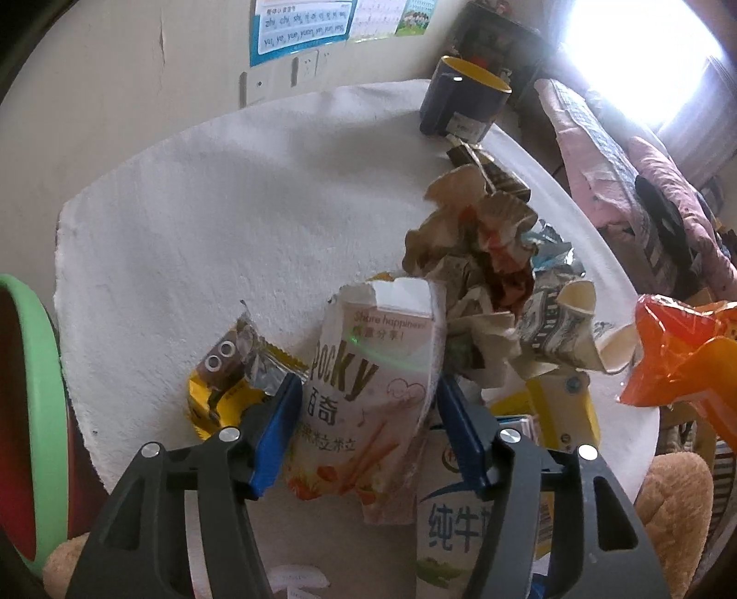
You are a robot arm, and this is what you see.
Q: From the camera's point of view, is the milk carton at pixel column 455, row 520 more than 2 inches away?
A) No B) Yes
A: B) Yes
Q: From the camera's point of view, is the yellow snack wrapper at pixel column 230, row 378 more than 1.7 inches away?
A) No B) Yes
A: B) Yes
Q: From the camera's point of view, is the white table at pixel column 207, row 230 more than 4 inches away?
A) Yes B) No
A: A) Yes
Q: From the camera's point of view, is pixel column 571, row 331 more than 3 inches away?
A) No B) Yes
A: B) Yes
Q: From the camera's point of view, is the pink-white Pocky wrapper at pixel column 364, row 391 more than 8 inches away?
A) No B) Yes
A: A) No
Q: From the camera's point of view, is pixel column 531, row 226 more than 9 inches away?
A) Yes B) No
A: B) No
